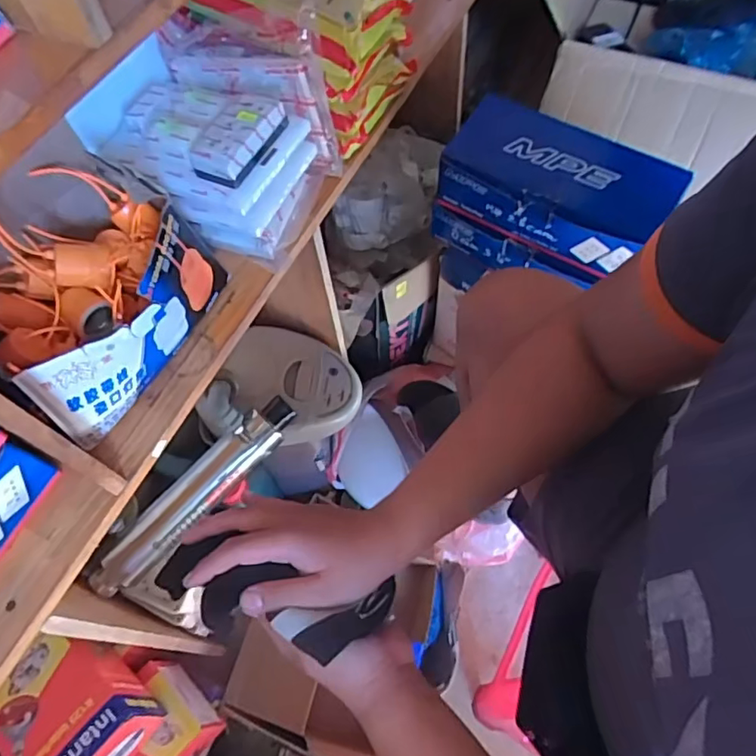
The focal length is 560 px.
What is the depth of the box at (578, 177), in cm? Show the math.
Edges: (439, 159), (647, 240)
Actual span ~ 29.4 cm
Span in pixels = sqrt((647 - 439)**2 + (240 - 159)**2) = 223 px
Depth = focal length * actual span / span in pixels = 560 * 29.4 / 223 = 73.8 cm
